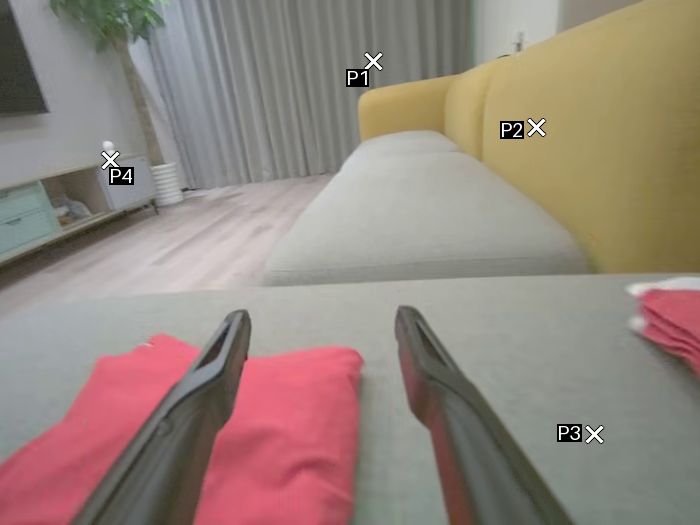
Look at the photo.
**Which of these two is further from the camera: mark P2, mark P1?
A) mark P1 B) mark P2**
A

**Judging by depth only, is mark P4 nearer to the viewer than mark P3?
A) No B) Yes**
A

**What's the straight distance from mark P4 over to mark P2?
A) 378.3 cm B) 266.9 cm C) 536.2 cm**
B

